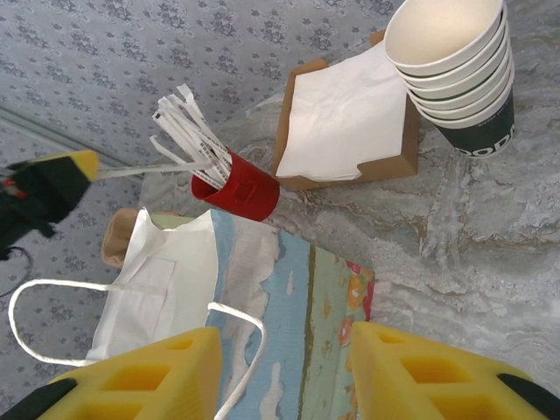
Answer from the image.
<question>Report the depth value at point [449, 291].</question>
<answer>37.5 centimeters.</answer>
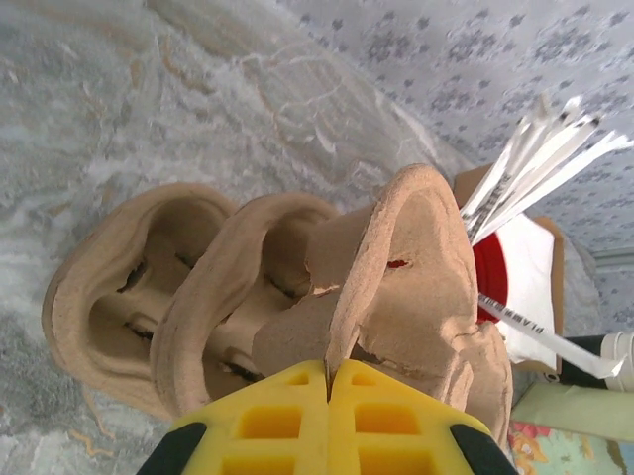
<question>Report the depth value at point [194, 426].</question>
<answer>6.2 centimeters.</answer>
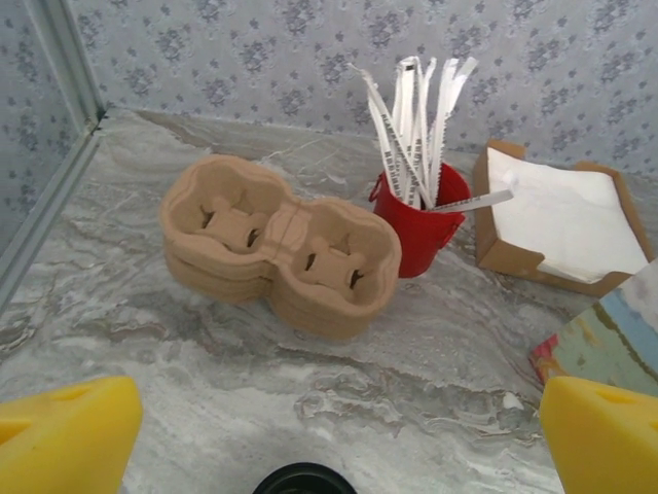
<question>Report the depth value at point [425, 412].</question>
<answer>40.1 centimeters.</answer>
